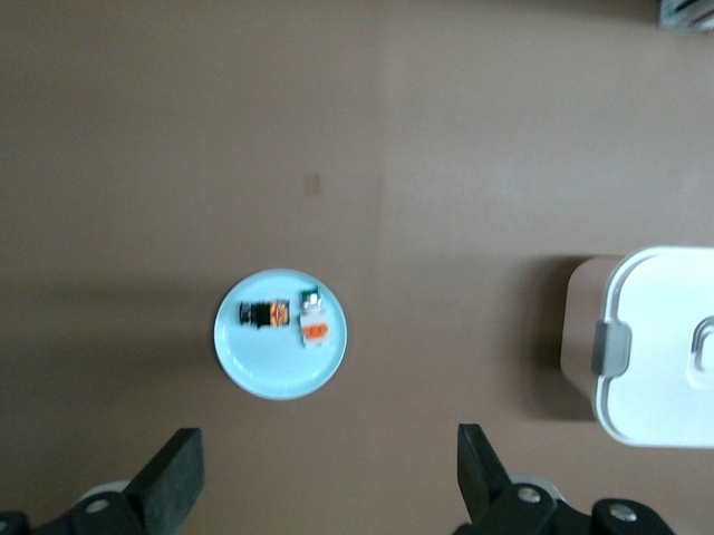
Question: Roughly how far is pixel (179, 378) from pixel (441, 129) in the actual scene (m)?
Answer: 0.513

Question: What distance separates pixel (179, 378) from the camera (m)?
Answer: 0.619

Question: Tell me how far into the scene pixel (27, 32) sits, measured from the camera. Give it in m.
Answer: 0.557

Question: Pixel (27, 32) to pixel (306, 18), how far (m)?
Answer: 0.360

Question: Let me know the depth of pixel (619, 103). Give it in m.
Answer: 0.612

